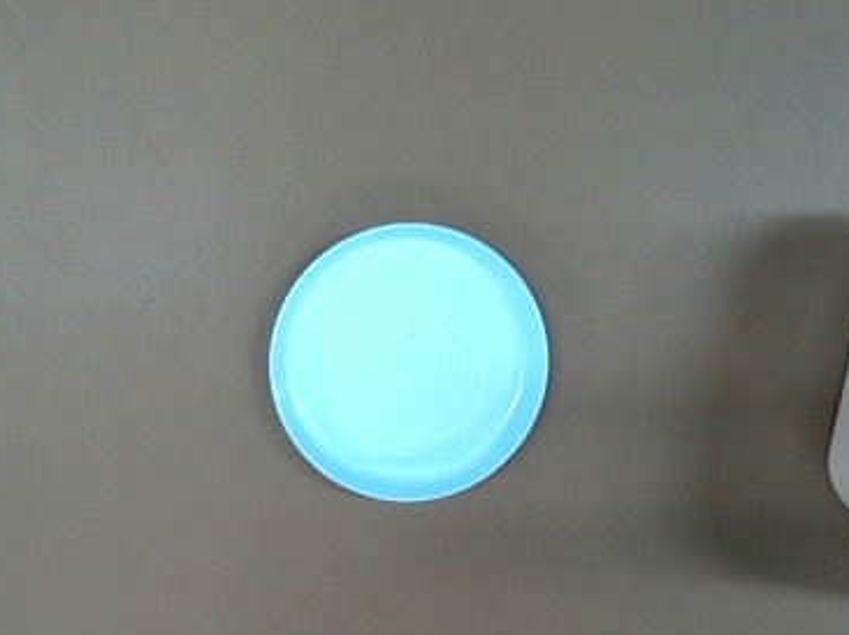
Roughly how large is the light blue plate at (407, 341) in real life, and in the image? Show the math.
Real size ≈ 18.6 cm
Opposite edges: (409, 225), (409, 501)
Size in the image = 501 - 225 = 276 px
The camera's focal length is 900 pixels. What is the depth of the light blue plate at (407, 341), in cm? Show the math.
Distance from the camera = focal length * real size / size in the image = 900 * 18.6 / 276 = 60.7 cm
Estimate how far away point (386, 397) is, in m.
0.620
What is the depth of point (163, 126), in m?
0.595
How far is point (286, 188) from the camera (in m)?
0.601
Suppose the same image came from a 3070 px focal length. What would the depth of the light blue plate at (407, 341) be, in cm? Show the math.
Distance from the camera = focal length * real size / size in the image = 3070 * 18.6 / 276 = 206.9 cm
